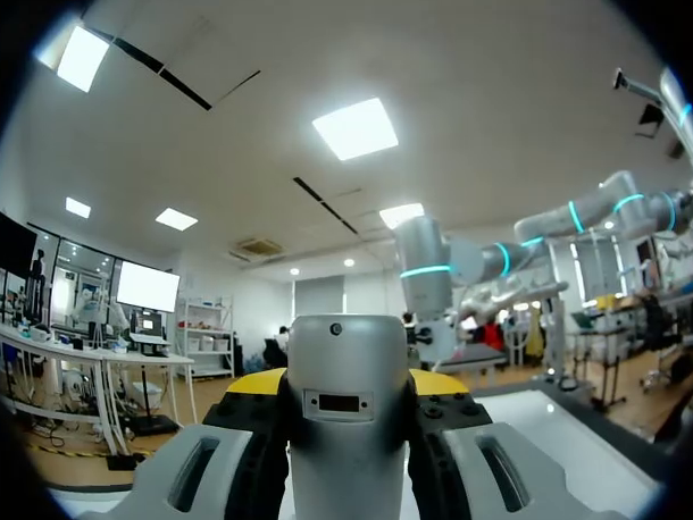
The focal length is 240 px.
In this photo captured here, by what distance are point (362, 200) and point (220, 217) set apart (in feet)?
6.890

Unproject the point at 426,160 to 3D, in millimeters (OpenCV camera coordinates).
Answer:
(846, -1069, 2318)

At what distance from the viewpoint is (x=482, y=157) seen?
2.151 m

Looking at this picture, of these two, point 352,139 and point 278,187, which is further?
point 278,187

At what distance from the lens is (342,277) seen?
555.3cm

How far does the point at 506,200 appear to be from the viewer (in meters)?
2.895

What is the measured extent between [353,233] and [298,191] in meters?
1.448

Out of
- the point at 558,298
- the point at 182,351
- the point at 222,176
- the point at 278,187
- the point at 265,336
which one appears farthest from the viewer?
the point at 265,336

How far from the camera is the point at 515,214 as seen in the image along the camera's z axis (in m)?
3.213

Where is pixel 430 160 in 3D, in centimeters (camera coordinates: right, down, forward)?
(88.1, -106.8, 230.7)

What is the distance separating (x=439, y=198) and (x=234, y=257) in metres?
4.078

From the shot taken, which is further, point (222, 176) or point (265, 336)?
point (265, 336)

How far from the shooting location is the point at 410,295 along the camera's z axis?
0.432 metres

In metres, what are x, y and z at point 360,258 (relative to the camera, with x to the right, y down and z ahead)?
(0.286, -0.034, 4.854)

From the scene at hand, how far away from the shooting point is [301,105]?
164.2 cm

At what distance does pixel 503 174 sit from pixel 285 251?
13.024 ft

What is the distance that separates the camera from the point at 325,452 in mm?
67

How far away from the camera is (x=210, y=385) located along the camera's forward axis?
10.500 ft

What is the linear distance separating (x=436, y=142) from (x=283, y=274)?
177.38 inches

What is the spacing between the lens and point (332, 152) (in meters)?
2.223

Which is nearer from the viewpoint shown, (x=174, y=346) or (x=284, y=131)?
(x=284, y=131)

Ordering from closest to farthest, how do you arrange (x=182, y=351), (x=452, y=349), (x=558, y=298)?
(x=452, y=349)
(x=558, y=298)
(x=182, y=351)

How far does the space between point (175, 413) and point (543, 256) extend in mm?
2787
